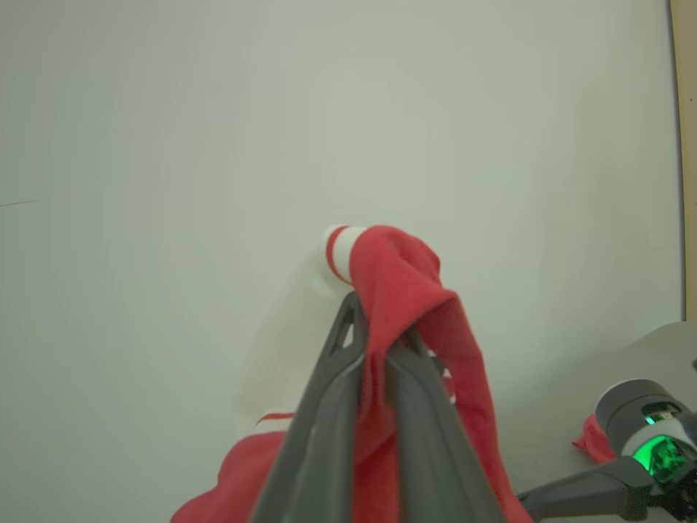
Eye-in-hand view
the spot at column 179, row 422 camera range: 0.655m
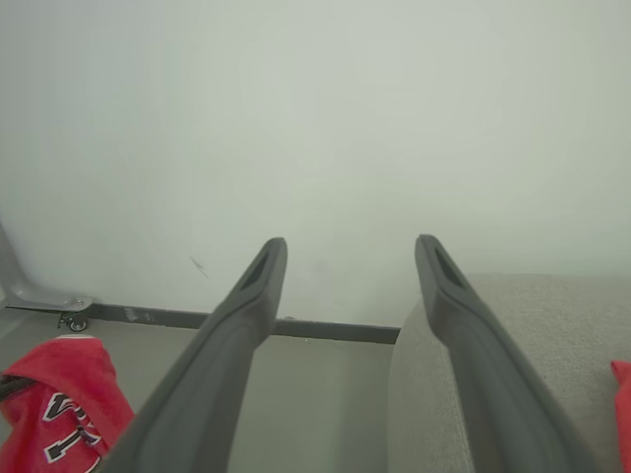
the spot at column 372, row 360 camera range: 0.736m
